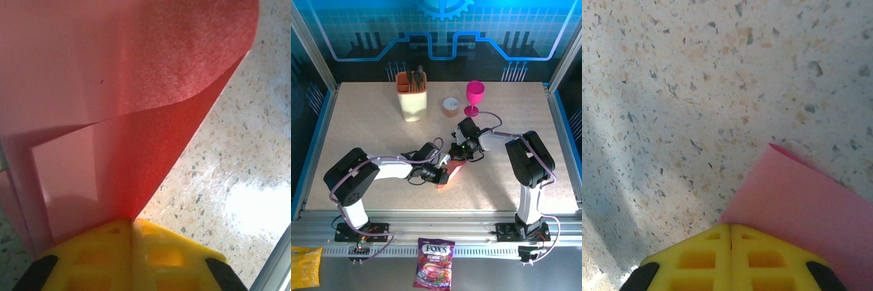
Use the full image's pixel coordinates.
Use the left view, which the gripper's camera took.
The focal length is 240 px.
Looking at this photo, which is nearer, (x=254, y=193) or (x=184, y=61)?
(x=184, y=61)

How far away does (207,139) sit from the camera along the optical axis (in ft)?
0.412

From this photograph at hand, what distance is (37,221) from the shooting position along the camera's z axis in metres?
0.077

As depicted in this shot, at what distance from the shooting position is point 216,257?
0.215ft

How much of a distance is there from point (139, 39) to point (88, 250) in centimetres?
8.3

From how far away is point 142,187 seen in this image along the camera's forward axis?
10.7 centimetres

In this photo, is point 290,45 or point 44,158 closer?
point 44,158

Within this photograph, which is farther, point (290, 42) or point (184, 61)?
point (290, 42)

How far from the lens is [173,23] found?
0.110 metres

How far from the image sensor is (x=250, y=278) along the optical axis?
17.1cm

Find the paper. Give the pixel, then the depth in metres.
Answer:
(115, 91), 0.095 metres

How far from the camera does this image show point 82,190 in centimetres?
8.8

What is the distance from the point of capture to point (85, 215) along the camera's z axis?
0.089 meters

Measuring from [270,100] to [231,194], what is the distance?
69mm

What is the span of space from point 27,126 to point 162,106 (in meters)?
0.061

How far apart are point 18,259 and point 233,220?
0.123 m

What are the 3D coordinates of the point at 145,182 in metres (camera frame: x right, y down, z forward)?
(0.000, 0.017, 0.108)

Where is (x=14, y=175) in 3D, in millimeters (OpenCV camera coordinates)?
(-41, 9, 70)
